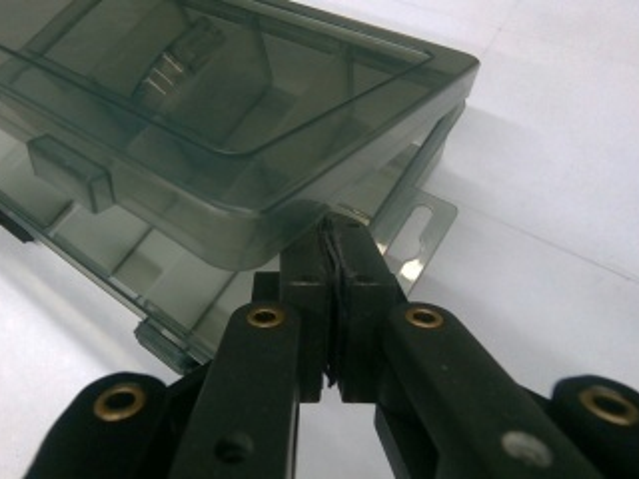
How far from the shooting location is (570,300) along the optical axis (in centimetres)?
16.3

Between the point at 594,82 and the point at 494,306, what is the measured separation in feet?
0.391

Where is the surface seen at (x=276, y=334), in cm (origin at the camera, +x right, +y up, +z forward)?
(-0.7, -1.5, 6.8)

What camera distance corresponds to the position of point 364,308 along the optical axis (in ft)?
0.260

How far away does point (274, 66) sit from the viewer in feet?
0.599

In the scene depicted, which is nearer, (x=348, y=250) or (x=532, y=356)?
(x=348, y=250)

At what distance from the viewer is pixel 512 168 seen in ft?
0.622

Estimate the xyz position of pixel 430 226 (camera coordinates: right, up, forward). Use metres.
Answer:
(0.036, 0.004, 0.144)

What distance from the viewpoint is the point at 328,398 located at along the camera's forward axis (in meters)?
0.156

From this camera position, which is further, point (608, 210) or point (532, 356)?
point (608, 210)

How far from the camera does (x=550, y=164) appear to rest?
0.619ft

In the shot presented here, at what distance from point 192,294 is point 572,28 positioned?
220 millimetres

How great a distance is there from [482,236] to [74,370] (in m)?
0.173

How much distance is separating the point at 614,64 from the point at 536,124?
5.0 centimetres

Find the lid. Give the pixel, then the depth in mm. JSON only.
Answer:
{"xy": [192, 90], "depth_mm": 174}

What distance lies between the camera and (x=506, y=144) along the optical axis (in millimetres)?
195

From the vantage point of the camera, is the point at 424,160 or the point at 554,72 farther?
the point at 554,72

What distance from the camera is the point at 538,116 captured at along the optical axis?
7.88 inches
